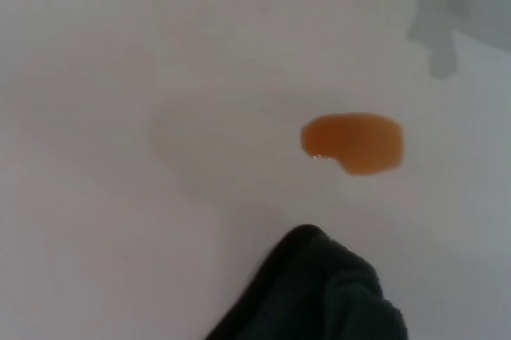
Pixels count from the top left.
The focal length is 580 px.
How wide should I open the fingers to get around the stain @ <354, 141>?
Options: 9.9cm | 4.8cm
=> 4.8cm
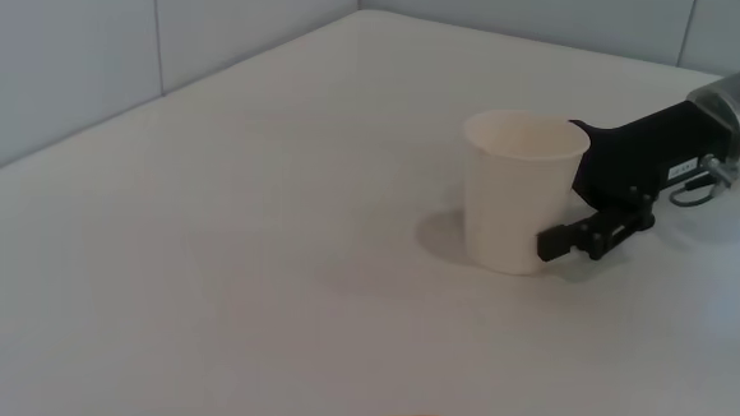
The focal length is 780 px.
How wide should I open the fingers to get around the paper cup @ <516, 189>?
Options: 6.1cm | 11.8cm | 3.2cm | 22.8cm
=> 6.1cm
